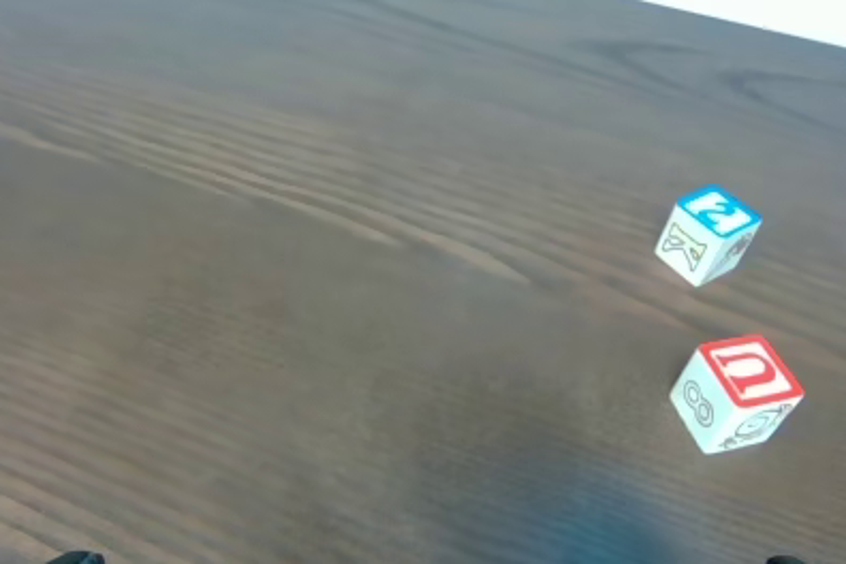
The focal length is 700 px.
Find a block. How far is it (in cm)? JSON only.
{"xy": [712, 221], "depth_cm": 30.9}
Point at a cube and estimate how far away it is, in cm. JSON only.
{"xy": [735, 389], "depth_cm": 24.5}
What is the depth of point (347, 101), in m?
0.40
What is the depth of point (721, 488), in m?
0.25
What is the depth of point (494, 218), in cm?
34.2
